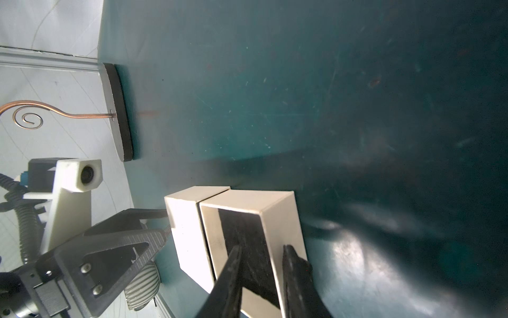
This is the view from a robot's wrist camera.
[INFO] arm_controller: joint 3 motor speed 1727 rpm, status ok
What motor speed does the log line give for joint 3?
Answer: 1727 rpm
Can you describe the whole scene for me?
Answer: A dark blue-green surface with light reflections fills most of the view, and a pale box-like object with a dark interior sits near the bottom. Dark gripper fingers reach in beside it. At the left are grey and white robot parts, a curled copper-coloured wire and a pale panelled background.
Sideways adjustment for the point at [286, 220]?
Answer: 18mm to the right
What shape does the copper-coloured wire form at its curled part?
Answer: The wire curls into a spiral.
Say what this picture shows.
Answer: It shows a pale box-like object with a dark interior on a dark green surface, with dark gripper fingers close to it and robot parts at the left.
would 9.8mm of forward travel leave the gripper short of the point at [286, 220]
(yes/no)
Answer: yes
